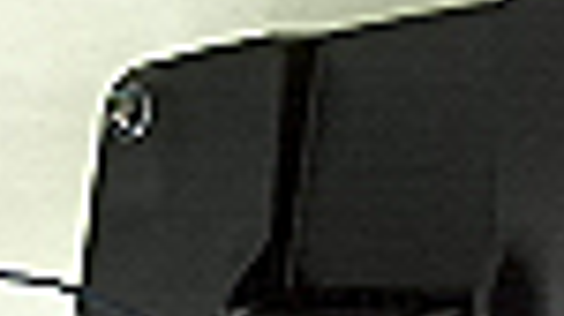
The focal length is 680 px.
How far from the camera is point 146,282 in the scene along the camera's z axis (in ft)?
2.12

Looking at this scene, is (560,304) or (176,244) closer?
(560,304)

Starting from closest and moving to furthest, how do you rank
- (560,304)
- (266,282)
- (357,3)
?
(560,304) < (266,282) < (357,3)

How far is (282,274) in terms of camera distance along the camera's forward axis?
22.59 inches

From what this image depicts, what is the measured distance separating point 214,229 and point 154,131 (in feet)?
0.42

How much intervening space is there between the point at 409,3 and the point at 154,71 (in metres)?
0.34

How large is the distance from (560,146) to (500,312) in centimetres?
11.7

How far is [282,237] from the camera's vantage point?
0.58m

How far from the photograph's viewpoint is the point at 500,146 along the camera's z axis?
0.46 metres

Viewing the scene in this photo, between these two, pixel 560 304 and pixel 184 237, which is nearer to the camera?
pixel 560 304

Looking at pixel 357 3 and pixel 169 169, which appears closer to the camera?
pixel 169 169

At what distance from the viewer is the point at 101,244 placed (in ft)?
2.28

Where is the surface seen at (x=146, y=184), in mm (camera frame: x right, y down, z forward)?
(-125, 24, 672)

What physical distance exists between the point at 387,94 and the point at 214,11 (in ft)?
1.65

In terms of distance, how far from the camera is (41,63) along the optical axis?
4.060ft

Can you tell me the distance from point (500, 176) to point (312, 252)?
0.19 metres

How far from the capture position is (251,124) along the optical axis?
0.61 meters

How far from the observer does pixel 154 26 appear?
3.574ft

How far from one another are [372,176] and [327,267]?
0.08m

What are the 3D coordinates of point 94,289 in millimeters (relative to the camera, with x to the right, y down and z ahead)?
(-176, 125, 687)

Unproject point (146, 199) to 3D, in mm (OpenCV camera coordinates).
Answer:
(-125, 39, 669)

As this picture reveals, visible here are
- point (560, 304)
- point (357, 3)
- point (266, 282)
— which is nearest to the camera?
point (560, 304)

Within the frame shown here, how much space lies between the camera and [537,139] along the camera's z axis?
0.44 meters
